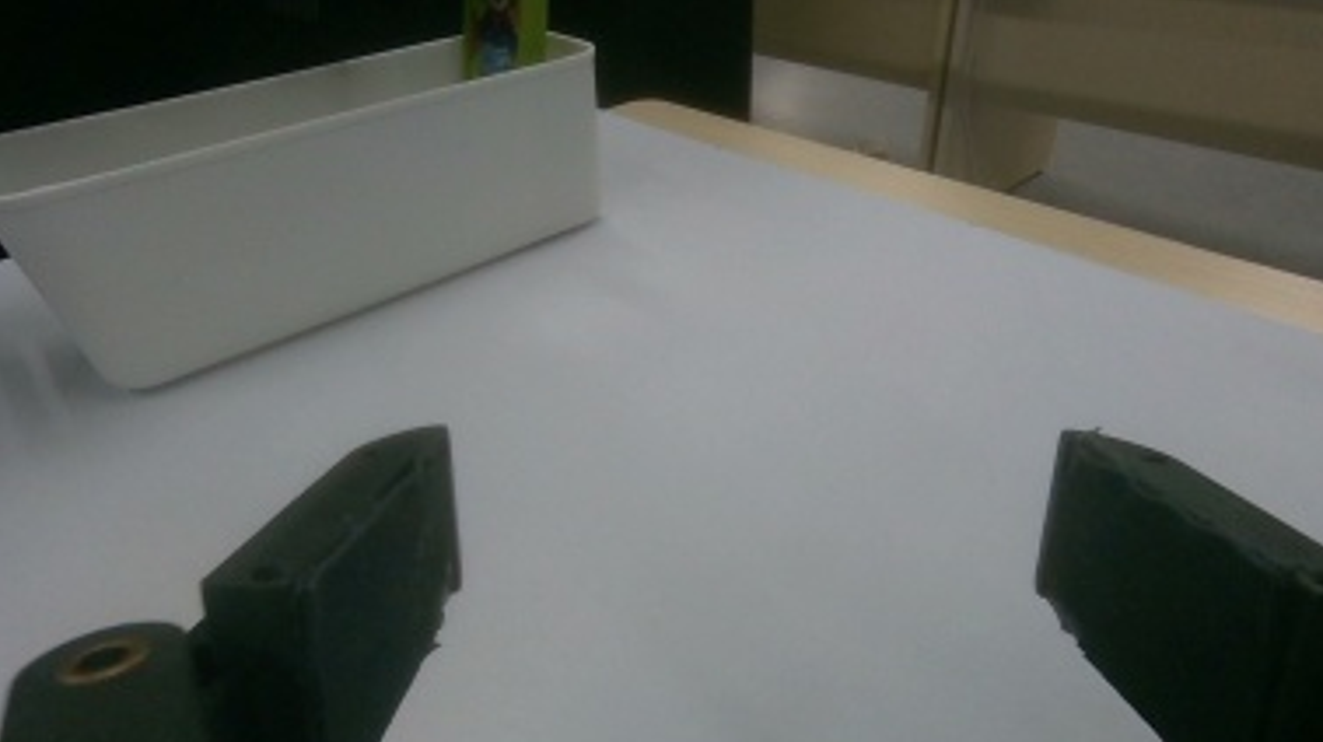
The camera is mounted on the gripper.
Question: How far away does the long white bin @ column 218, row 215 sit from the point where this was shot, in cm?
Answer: 31.8

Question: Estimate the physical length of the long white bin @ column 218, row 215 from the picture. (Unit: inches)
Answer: 10.0

